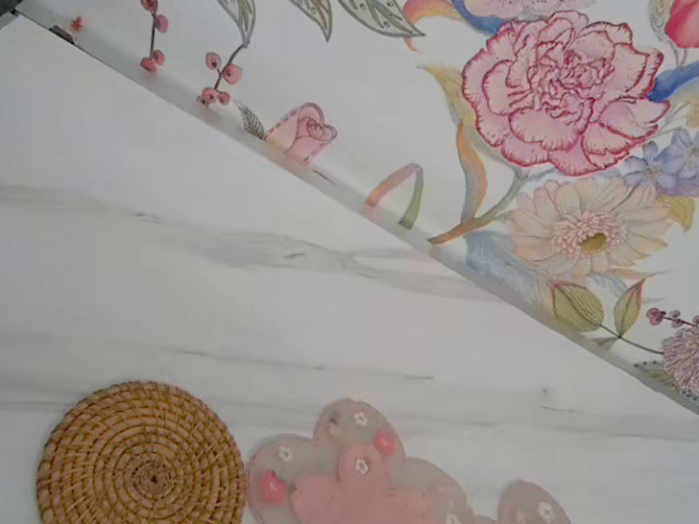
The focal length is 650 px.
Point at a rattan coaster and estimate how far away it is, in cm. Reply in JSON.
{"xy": [140, 483], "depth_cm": 33.6}
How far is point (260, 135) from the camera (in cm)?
59.0
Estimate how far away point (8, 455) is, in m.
0.32
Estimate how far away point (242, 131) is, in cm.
58.4
